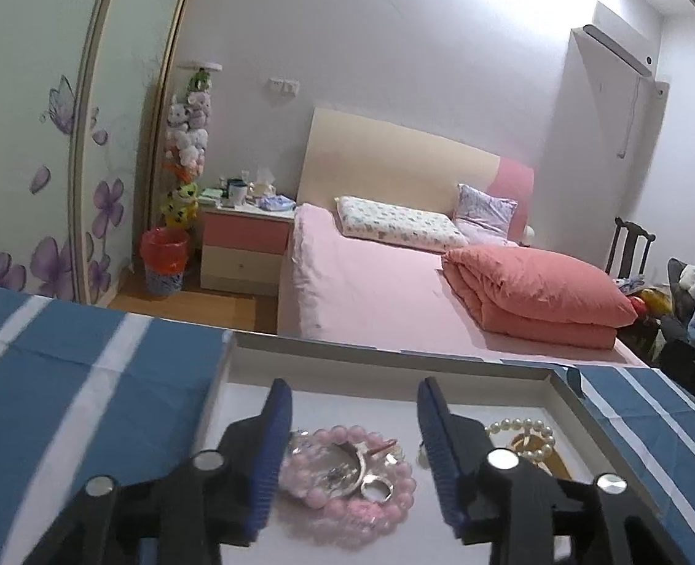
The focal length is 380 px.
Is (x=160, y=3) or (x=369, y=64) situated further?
(x=369, y=64)

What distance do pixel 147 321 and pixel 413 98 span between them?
2.107 metres

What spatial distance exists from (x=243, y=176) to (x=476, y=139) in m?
1.436

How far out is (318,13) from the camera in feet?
5.727

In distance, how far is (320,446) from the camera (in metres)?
0.243

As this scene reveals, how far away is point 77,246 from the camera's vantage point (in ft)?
3.962

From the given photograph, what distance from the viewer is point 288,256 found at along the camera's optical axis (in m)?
1.729

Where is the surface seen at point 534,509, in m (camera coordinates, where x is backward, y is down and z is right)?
(-0.056, 0.043, 0.035)

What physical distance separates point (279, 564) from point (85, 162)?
1.483 meters

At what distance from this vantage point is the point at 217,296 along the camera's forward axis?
6.237 feet

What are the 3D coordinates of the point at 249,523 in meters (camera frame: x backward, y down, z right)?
(-0.060, 0.046, -0.019)

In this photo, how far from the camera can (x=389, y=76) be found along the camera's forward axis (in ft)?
6.403

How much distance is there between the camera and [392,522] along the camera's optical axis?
20.0 centimetres

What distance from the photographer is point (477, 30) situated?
1.878 meters

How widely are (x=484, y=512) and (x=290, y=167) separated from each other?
7.127ft

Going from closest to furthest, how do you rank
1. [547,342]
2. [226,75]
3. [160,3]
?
[547,342], [160,3], [226,75]

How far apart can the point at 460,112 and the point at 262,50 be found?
1.227m

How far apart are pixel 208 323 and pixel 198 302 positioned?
0.194 meters

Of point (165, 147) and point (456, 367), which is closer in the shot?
point (456, 367)

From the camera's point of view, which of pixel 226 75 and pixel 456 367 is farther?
pixel 226 75

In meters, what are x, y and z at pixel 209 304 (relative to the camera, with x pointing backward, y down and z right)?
(-1.817, 0.104, -0.694)

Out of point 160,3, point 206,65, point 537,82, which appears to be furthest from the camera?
point 537,82

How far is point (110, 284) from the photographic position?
5.311 feet
